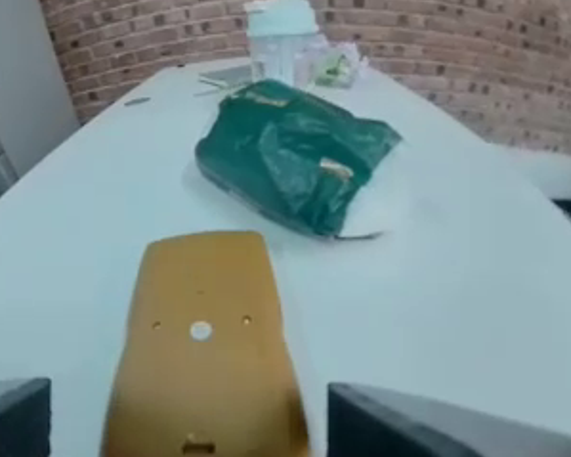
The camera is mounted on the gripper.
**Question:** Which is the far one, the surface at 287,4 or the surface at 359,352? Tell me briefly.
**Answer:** The surface at 287,4 is further.

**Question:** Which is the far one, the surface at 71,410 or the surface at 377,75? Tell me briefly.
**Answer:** The surface at 377,75 is further.

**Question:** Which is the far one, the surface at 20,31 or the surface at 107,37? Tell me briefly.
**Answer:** The surface at 107,37 is further.

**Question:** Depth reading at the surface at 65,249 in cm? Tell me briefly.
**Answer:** It's 19.0cm away.

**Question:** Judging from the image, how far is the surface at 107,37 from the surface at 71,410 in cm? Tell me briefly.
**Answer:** Somewhere around 131.8cm.

